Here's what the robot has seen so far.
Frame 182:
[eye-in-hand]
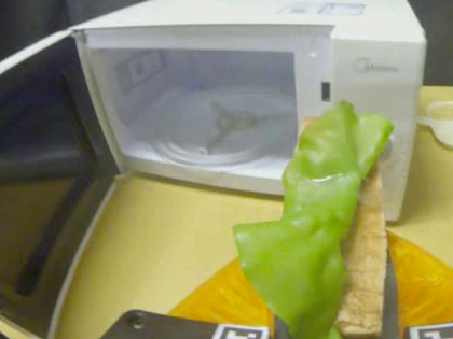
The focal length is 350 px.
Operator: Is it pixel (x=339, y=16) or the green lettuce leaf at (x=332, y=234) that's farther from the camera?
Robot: pixel (x=339, y=16)
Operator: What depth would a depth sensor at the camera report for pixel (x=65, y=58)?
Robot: approximately 37.2 centimetres
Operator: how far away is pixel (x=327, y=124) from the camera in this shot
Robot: approximately 13.0 centimetres
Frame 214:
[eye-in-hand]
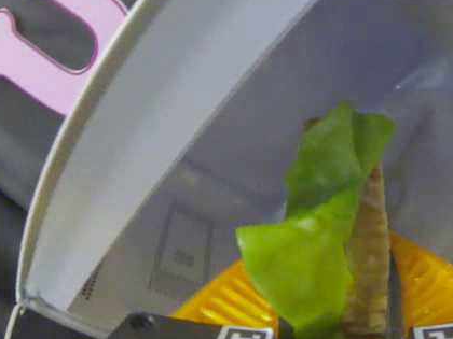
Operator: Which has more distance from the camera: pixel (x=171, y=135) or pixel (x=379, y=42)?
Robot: pixel (x=379, y=42)
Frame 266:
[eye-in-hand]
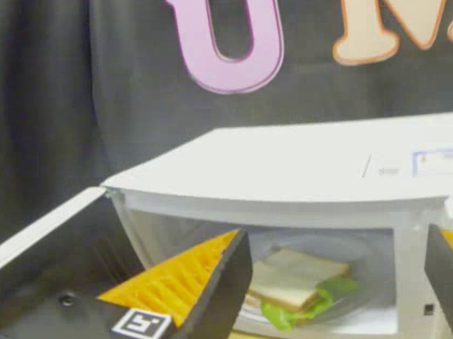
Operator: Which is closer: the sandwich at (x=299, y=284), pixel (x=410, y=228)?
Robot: pixel (x=410, y=228)
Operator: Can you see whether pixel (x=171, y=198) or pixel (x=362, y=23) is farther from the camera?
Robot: pixel (x=362, y=23)
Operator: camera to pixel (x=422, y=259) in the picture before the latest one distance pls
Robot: approximately 10.7 centimetres
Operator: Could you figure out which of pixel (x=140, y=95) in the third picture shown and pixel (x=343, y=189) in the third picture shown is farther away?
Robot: pixel (x=140, y=95) in the third picture shown
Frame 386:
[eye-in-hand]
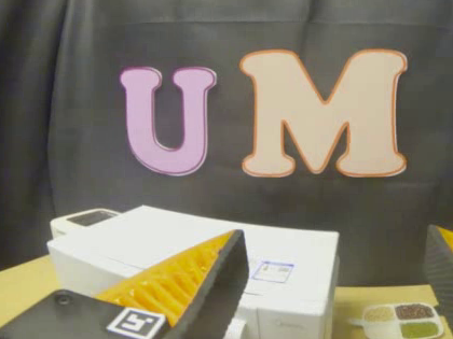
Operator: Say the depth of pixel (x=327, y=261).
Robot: approximately 51.5 centimetres
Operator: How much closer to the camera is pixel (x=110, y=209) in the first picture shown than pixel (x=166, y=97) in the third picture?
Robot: 30.9 centimetres
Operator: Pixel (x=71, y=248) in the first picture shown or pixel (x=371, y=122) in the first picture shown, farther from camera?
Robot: pixel (x=71, y=248) in the first picture shown
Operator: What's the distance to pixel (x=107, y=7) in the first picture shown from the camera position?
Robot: approximately 81.7 centimetres
